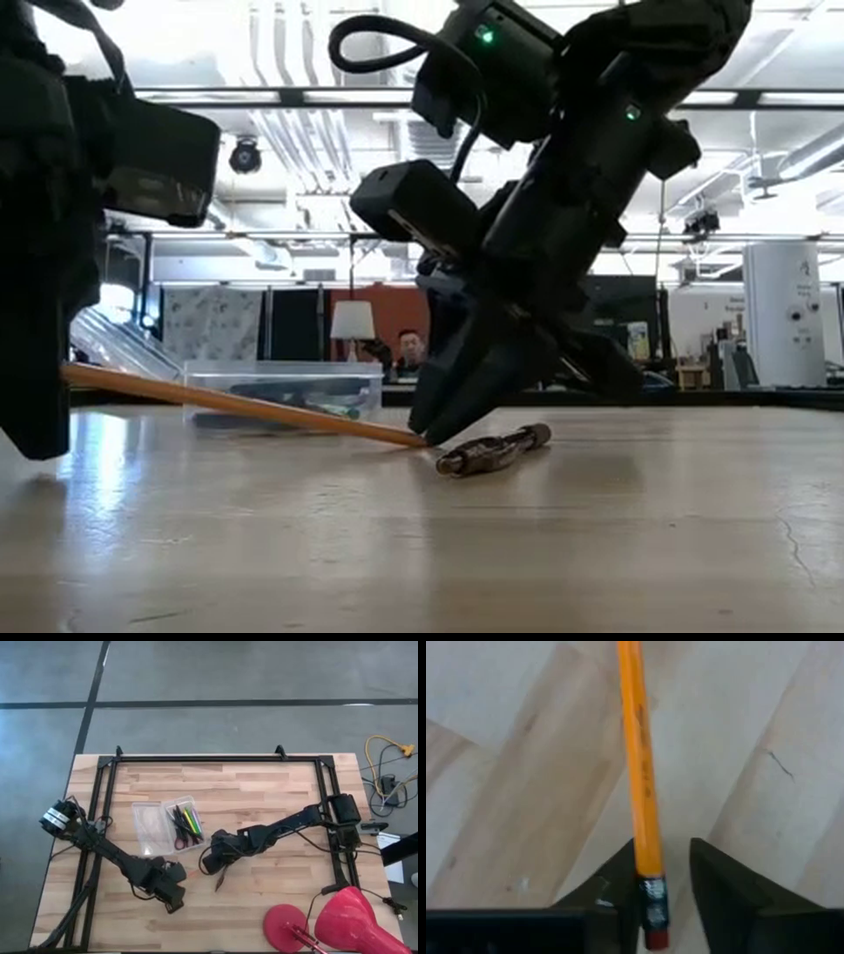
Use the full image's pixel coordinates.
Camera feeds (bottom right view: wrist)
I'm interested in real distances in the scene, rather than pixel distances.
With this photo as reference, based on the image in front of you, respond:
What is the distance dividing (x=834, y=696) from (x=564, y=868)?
13.5cm

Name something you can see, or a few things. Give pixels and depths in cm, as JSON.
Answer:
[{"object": "orange pencil", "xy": [640, 763], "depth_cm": 7.8}]

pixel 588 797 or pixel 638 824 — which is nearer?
pixel 638 824

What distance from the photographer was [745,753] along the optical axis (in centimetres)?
11.6

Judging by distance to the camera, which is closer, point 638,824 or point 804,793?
point 638,824

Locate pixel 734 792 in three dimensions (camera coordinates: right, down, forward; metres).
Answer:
(0.042, -0.002, 0.117)

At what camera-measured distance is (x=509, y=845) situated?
0.359ft

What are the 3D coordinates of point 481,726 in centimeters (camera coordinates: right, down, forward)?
(-5.6, -2.6, 10.5)

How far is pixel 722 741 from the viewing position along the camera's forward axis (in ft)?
0.377

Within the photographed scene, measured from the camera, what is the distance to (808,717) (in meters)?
0.118

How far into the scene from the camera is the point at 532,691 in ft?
0.348

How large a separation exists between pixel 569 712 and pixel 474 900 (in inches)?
3.22

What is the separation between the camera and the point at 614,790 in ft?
0.368

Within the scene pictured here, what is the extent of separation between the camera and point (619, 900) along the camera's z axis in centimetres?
6.0

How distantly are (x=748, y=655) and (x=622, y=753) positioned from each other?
0.065 meters

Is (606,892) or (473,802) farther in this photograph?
(473,802)

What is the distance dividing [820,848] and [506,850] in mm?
134

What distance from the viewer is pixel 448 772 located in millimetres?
105
